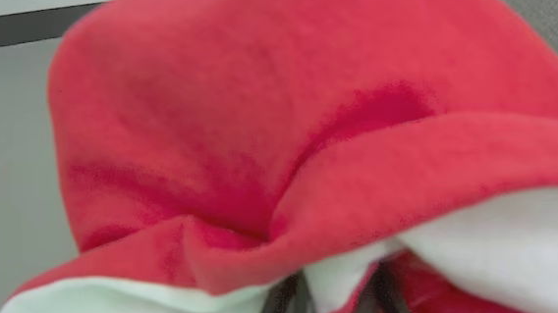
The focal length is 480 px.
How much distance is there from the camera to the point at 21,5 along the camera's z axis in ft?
1.888

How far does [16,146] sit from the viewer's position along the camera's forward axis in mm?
537

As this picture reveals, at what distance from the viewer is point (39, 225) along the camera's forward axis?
1.593 feet

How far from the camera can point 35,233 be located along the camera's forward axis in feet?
1.577

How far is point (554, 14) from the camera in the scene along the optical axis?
366mm
